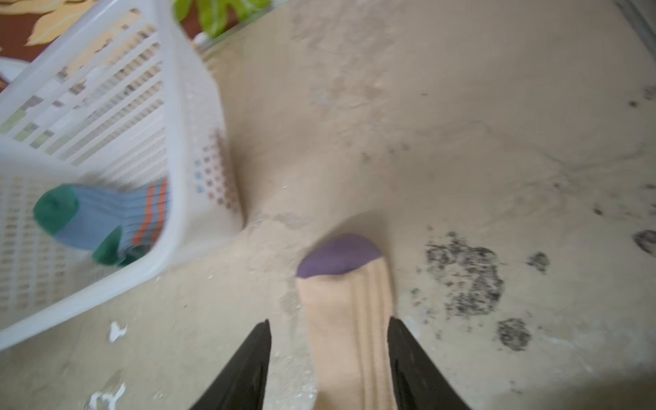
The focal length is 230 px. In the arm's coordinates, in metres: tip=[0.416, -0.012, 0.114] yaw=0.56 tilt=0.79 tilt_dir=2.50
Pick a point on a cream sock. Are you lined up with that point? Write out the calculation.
Cream sock: at (350, 319)
Going straight down, the gripper lands at: (370, 303)
Gap right in the image ~ -0.018 m
Gap up in the image ~ -0.011 m
Image right, in the arm's axes = (cos(yaw), sin(yaw)) = (cos(0.56), sin(0.56)) = (0.847, 0.531)
Image up, in the arm's axes = (-sin(yaw), cos(yaw)) = (-0.531, 0.847)
Move = gap right * image right + gap up * image up = -0.018 * (0.847, 0.531) + (-0.011) * (-0.531, 0.847) = (-0.009, -0.019) m
Target = tip + move = (0.416, -0.012) + (-0.009, -0.019) = (0.407, -0.031) m
Distance to move = sqrt((-0.009)**2 + (-0.019)**2) = 0.021 m
Lined up (within 0.02 m)? 0.021 >= 0.02, so no
